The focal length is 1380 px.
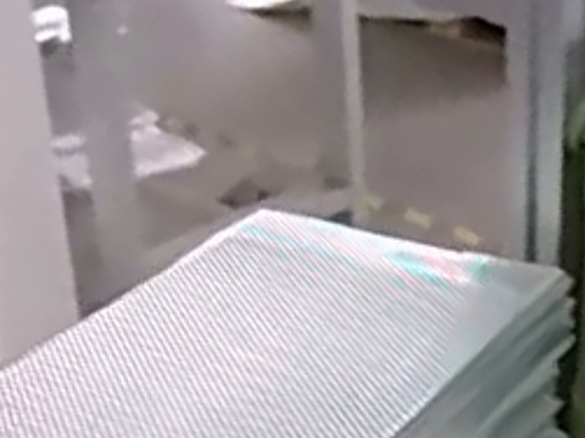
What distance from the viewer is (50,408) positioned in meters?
0.683

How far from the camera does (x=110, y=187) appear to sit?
8.305 feet

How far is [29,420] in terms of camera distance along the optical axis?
676 millimetres

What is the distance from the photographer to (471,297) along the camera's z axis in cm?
74.0

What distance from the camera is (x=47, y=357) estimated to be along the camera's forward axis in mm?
688

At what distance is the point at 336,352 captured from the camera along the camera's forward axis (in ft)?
2.345

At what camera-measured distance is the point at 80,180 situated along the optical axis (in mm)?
2521

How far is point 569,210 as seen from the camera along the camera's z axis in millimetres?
746
